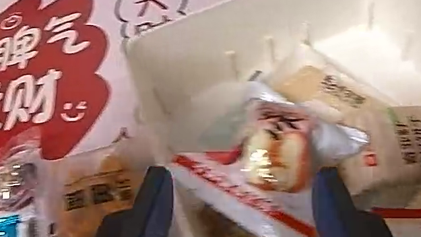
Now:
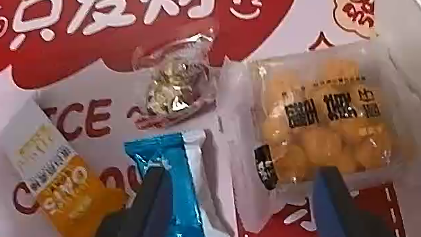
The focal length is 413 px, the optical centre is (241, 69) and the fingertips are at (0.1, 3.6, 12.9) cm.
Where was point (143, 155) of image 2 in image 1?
out of view
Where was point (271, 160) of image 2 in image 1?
[55, 234]
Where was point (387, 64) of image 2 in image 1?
[154, 156]
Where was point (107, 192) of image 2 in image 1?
out of view
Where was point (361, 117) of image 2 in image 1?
[117, 200]
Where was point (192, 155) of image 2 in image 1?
[22, 231]
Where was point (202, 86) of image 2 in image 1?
[28, 180]
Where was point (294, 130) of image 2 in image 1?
[69, 212]
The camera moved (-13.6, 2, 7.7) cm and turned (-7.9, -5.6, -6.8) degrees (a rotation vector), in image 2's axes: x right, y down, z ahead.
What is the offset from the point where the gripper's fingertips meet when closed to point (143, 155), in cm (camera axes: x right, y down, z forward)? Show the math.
In image 1: out of view, so can't triangulate
Depth by eye ~ 24.8 cm
Right of the camera ~ -6.1 cm
Down from the camera ~ 5.3 cm
Offset = (right, down, depth) - fingertips = (-6.1, 5.3, 24.8) - (0.1, 3.6, 12.9) = (-6.2, 1.7, 11.9) cm
Between the fingers? no
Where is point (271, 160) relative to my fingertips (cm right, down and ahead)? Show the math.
In image 1: (55, 234)
Lens distortion: too large to triangulate
Depth by eye ~ 21.3 cm
Right of the camera = (x - centre x) * depth / focal length = (271 - 241) * 21.3 / 413 = 1.5 cm
Down from the camera = (y - centre y) * depth / focal length = (160 - 69) * 21.3 / 413 = 4.7 cm
Offset = (right, down, depth) - fingertips = (1.5, 4.7, 21.3) - (0.1, 3.6, 12.9) = (1.4, 1.1, 8.4) cm
Between the fingers? no
